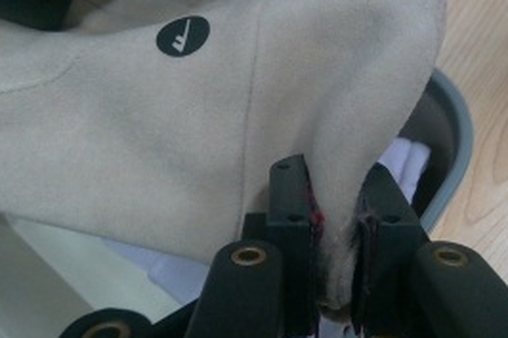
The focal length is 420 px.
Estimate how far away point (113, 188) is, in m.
0.122
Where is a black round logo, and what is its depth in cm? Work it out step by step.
Position in the image: (184, 35)
Edges: (159, 49), (207, 25)
Size in the image = sqrt((207 - 159)^2 + (49 - 25)^2) = 54 px
Physical size ≈ 1.6 cm
Distance from the camera = focal length * physical size / size in the image = 420 * 1.6 / 54 = 12.4 cm
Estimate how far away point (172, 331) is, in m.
0.065
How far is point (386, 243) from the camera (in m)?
0.077
